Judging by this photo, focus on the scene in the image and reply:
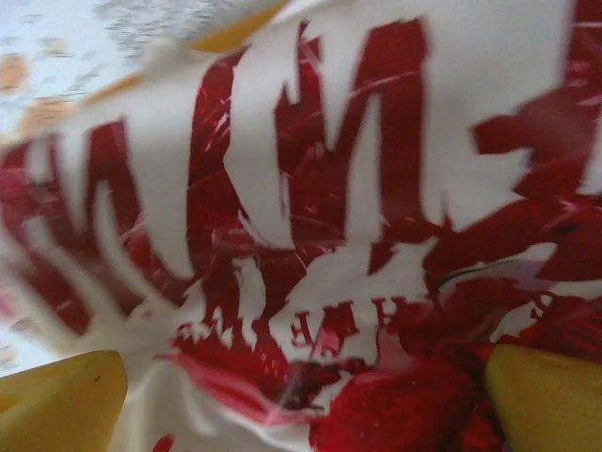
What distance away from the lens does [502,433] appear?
0.299ft

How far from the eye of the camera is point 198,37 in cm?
18.0

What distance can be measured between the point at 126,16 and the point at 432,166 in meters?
0.182

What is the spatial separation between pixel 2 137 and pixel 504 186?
0.769 ft

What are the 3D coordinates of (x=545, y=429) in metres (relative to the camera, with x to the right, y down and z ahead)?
(0.049, 0.042, 0.074)

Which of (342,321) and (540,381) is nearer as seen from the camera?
(540,381)

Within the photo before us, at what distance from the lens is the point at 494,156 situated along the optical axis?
8.9 cm

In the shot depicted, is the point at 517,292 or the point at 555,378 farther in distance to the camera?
the point at 517,292

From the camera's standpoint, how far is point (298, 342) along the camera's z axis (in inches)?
4.08

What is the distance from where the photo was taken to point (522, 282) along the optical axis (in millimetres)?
92

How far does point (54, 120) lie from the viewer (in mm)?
188

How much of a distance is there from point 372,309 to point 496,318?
3.2 centimetres

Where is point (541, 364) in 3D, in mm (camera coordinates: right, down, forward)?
(51, 30, 78)

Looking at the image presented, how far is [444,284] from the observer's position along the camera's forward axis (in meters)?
0.097

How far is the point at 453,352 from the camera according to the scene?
3.85 inches

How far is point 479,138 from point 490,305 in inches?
1.68

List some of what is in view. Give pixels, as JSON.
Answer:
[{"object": "printed t-shirt", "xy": [329, 235]}]

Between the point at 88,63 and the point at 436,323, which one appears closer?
the point at 436,323
